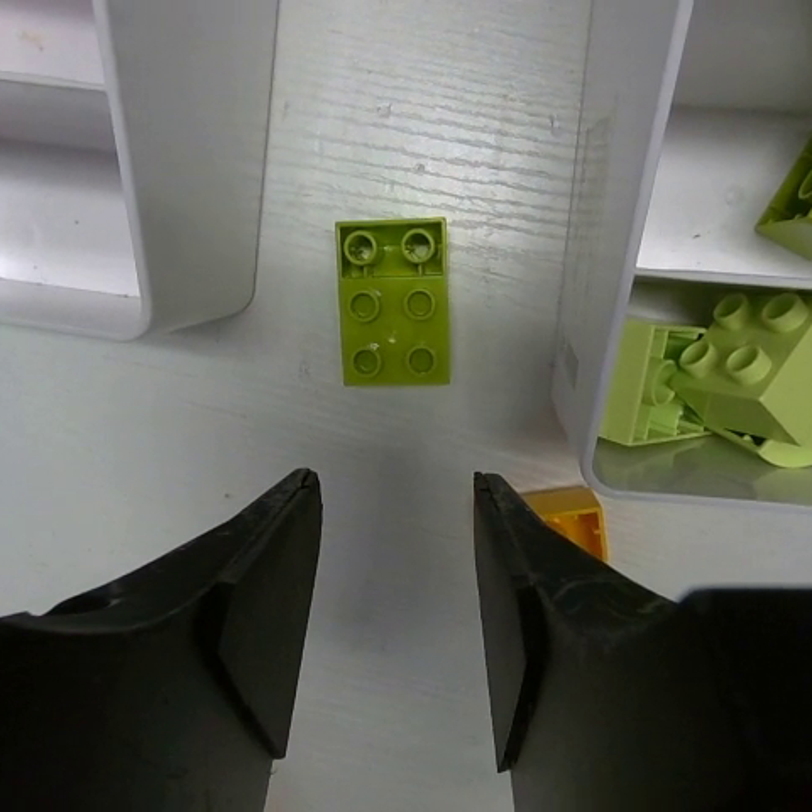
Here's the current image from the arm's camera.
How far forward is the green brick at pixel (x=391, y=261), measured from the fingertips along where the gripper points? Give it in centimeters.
7.3
